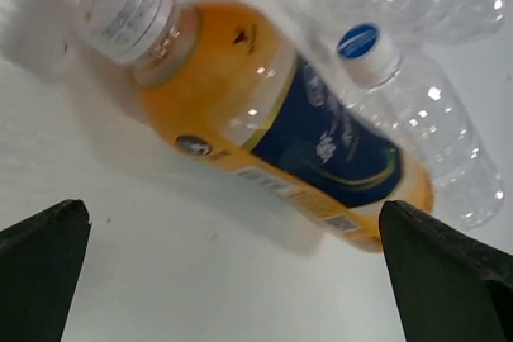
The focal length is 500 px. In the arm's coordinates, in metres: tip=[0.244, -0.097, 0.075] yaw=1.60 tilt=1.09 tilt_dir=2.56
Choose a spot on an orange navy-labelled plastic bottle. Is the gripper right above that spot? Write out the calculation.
Orange navy-labelled plastic bottle: pixel (267, 123)
Going straight down, the gripper lands at: (106, 188)
Gap right in the image: about 0.031 m
Gap up in the image: about 0.026 m
Image right, in the arm's axes = (cos(yaw), sin(yaw)) = (cos(1.60), sin(1.60)) = (-0.029, 1.000)
Image up, in the arm's axes = (-sin(yaw), cos(yaw)) = (-1.000, -0.029)
Move = gap right * image right + gap up * image up = 0.031 * (-0.029, 1.000) + 0.026 * (-1.000, -0.029) = (-0.027, 0.030) m
New position = tip + move = (0.244, -0.097) + (-0.027, 0.030) = (0.217, -0.067) m
Distance to move = sqrt((-0.027)^2 + 0.030^2) = 0.040 m
Lined up (within 0.02 m)? 0.040 >= 0.02, so no
